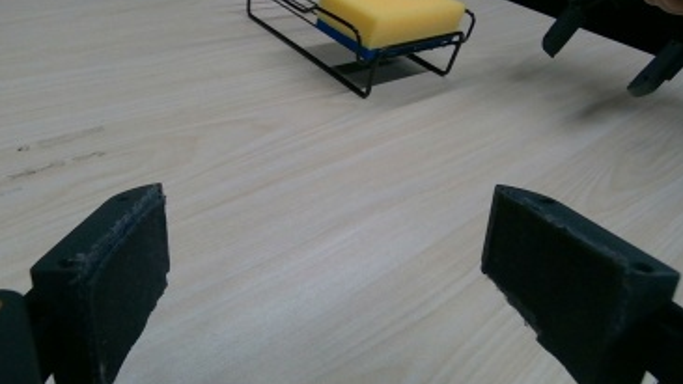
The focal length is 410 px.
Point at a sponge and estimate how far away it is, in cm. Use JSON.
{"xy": [400, 12], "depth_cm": 31.6}
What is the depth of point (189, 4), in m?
0.45
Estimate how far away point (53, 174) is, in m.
0.23
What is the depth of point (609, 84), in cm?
41.9
